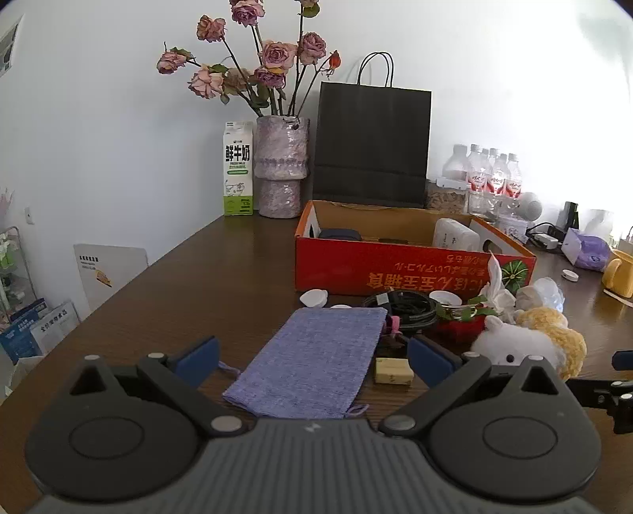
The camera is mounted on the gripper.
The point at column 104, row 267 appears at a camera distance of 94.3 cm.
From the viewpoint of this photo, the point at column 285, row 51 is 45.5 cm away.
Seen from the camera, of the point at column 294, row 290 and the point at column 259, row 201 the further one is the point at column 259, row 201.
The point at column 359, row 209 has a depth from the camera of 54.0 cm.
